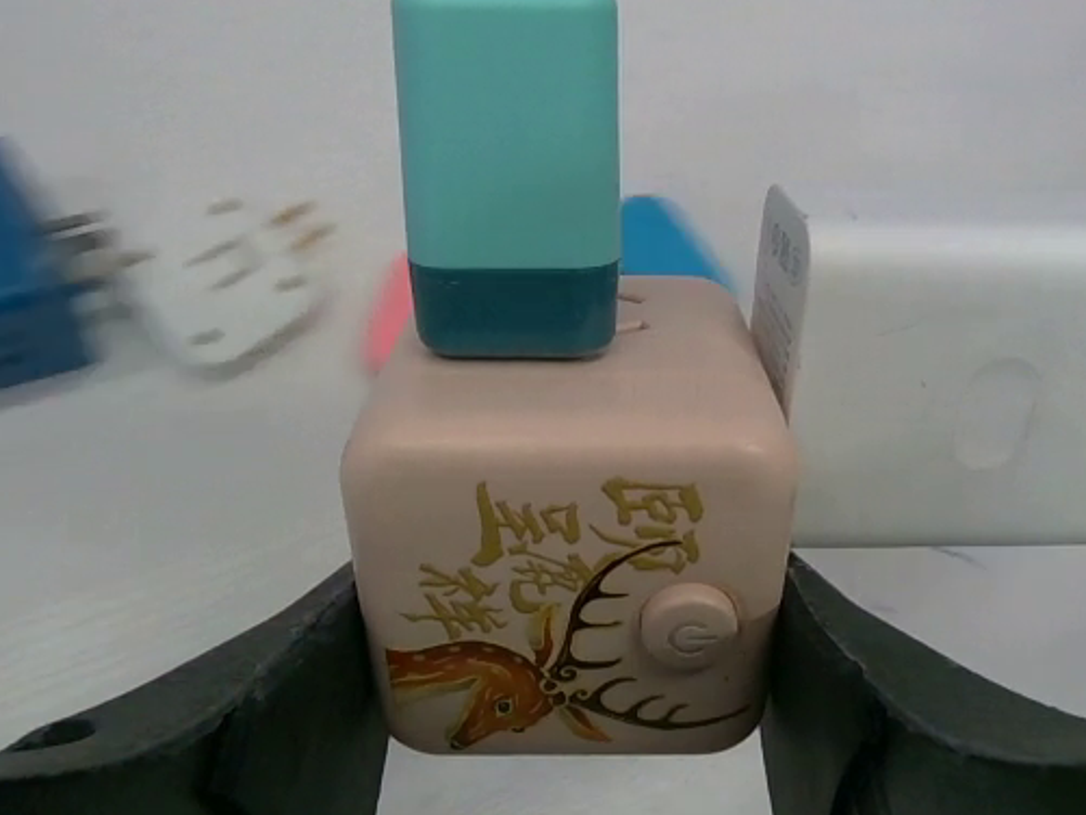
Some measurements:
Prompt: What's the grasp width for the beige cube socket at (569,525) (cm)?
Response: Around 5.4 centimetres, I'd say.

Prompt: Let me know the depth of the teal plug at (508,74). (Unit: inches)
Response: Estimated at 3.7 inches.

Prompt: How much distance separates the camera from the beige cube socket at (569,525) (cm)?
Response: Around 10.2 centimetres.

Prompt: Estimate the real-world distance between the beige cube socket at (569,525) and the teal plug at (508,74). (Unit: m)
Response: I get 0.052 metres.

